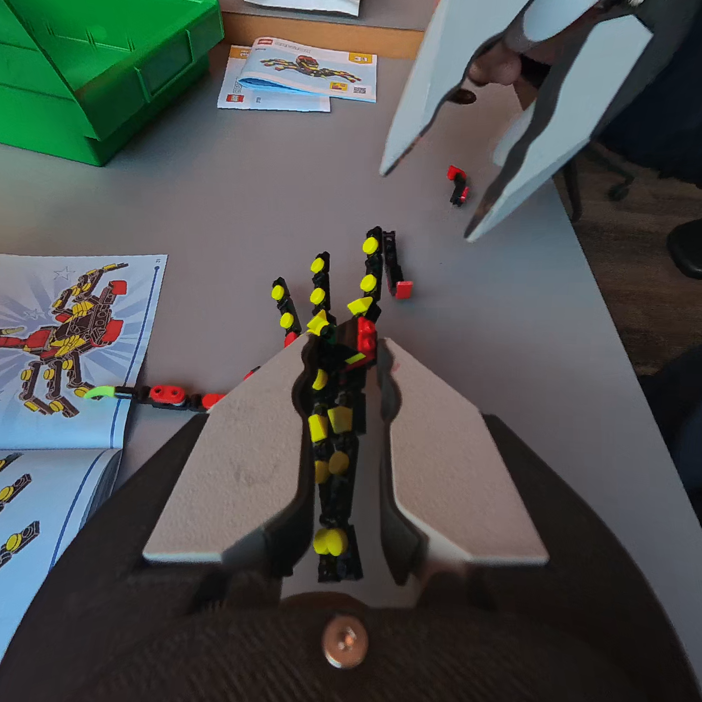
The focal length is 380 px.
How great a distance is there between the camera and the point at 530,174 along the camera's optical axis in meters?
0.177

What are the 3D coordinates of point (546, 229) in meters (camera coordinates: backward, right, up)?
(-0.298, 0.150, 0.091)

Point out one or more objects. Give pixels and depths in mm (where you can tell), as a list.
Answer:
- grey table (239,195): 297 mm
- green bin (43,33)
- open instruction booklet (38,353): 197 mm

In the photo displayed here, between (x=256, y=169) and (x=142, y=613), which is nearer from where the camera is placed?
(x=142, y=613)

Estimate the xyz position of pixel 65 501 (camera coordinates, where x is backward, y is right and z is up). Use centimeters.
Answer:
(-15.2, -11.7, -6.3)

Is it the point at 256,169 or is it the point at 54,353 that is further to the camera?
the point at 256,169

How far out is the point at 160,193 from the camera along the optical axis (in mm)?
292

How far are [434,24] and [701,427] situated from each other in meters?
0.264

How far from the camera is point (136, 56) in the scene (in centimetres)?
29.8

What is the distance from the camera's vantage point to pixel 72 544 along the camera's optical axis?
0.063 metres

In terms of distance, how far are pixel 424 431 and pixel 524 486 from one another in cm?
2.4

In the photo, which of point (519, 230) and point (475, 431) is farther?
point (519, 230)

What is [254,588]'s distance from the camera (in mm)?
56

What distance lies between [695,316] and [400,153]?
1.581 metres

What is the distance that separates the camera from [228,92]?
1.238 ft

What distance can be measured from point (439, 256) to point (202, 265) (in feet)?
0.525

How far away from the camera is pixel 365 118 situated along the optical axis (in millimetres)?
372

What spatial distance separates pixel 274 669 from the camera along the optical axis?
4.5cm
